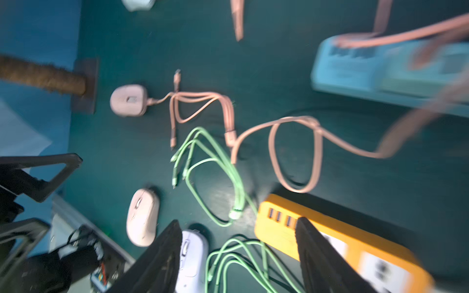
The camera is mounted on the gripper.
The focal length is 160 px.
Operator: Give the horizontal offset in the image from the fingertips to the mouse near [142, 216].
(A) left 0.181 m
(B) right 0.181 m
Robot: (A)
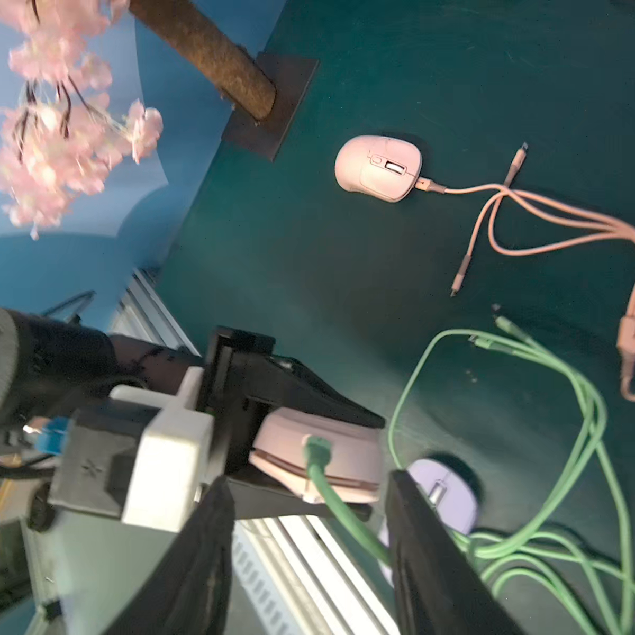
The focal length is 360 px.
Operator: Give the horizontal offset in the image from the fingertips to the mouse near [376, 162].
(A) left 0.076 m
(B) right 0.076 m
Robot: (B)
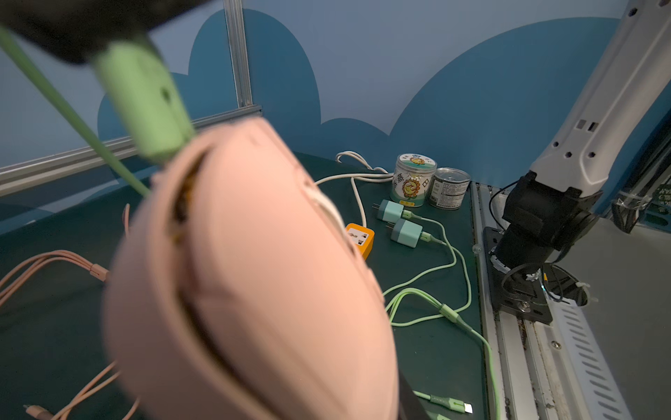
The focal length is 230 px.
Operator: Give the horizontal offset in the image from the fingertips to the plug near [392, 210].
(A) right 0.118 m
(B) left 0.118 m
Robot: (A)
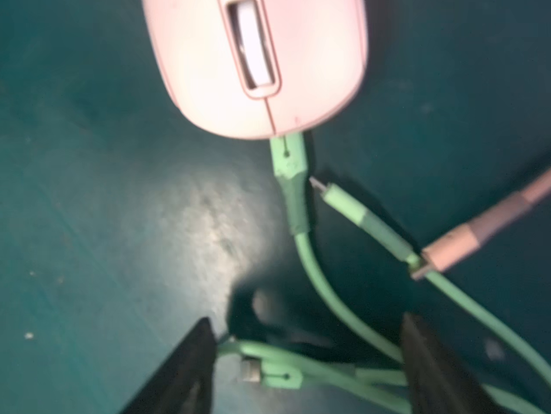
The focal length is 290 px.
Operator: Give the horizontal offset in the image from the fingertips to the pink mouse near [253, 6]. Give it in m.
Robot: Left 0.013 m.
